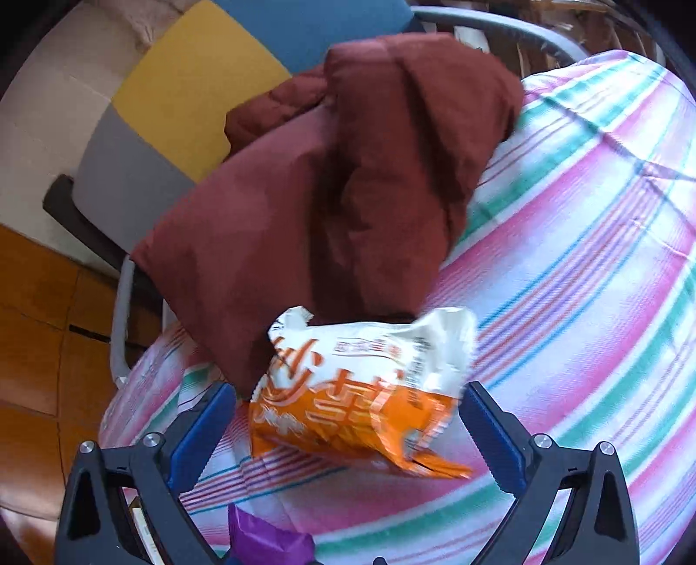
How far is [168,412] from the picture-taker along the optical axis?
243 mm

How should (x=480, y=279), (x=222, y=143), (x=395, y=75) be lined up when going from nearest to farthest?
(x=395, y=75)
(x=480, y=279)
(x=222, y=143)

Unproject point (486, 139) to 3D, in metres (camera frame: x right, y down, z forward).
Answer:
(0.085, -0.098, 0.125)

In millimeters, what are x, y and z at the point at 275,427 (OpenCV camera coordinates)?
(-33, 58, 108)

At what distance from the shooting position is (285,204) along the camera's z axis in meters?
0.138

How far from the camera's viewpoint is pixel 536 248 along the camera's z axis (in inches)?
5.21

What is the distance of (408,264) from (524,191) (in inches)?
4.20

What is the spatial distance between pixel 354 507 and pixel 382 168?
0.194m

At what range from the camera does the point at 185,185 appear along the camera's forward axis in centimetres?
66.4

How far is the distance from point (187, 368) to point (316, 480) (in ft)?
0.608

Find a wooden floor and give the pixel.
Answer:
(35, 326)

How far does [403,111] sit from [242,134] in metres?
0.429

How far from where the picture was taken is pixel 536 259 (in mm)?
131

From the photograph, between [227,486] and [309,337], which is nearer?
[309,337]

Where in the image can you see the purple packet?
(266, 543)

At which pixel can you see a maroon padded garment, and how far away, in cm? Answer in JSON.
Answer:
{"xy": [348, 195], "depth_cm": 13.1}

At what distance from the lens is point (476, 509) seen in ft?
0.317

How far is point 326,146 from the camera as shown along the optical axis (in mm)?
130

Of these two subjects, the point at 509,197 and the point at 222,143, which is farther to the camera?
the point at 222,143

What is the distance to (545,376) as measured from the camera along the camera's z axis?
0.361ft
